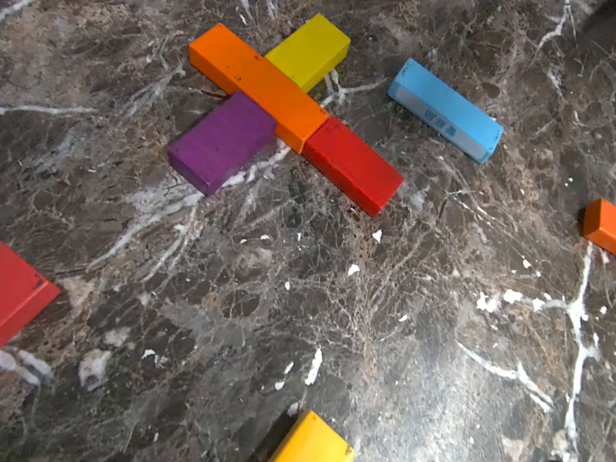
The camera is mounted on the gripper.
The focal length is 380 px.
The physical width of the blue block near (421,92) comes out to 3.1 cm.
The bigger of the two, the blue block near (421,92) or the purple block near (229,136), is the blue block.
The photo places the purple block near (229,136) at a depth of 21.7 cm.
